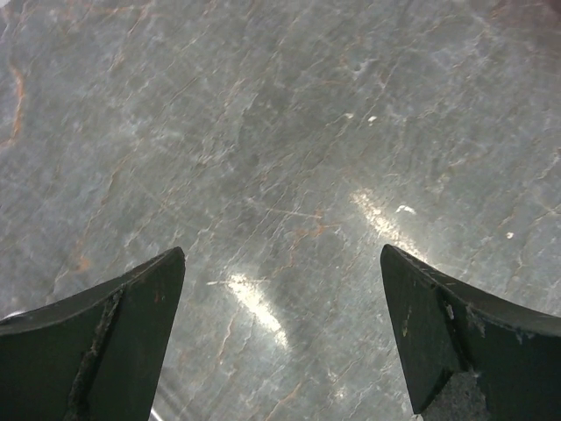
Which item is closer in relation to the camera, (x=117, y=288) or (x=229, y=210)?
(x=117, y=288)

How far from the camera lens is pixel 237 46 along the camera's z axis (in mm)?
374

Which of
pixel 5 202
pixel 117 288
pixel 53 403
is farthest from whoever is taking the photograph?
pixel 5 202

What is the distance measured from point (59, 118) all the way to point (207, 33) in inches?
7.26

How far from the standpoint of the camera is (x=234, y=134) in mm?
373

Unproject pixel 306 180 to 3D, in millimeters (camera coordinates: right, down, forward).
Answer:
(23, -34, 375)

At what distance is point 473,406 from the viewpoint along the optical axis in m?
0.08

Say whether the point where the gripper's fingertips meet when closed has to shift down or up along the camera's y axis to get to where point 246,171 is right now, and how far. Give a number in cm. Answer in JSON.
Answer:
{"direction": "up", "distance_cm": 6.2}

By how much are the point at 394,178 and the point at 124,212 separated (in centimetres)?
29.5

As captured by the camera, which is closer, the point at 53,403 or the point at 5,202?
the point at 53,403

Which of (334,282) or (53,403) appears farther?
(334,282)

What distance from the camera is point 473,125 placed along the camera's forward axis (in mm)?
383

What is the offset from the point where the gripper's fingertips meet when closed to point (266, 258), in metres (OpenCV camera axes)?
(-0.020, 0.032, 0.224)

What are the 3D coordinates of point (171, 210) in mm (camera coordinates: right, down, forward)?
(-123, -2, 370)

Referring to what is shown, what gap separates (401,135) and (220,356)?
312 mm

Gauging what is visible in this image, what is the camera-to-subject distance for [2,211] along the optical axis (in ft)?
1.19

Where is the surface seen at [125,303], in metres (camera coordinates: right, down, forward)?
(-0.045, 0.026, 0.096)

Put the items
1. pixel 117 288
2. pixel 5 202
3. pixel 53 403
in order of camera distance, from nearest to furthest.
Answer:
pixel 53 403 → pixel 117 288 → pixel 5 202

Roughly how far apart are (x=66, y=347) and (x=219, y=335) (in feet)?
1.05

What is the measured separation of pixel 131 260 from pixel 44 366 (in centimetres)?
32.8

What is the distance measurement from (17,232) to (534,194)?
57.1cm

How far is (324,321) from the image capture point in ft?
1.23

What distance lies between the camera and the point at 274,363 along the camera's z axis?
373mm

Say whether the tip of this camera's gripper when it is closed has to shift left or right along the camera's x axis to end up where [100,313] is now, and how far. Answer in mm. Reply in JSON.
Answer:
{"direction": "left", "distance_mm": 44}

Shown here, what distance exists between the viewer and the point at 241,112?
0.37 metres

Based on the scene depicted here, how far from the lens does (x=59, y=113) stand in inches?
14.43

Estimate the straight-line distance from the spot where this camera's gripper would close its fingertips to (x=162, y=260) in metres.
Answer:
0.05
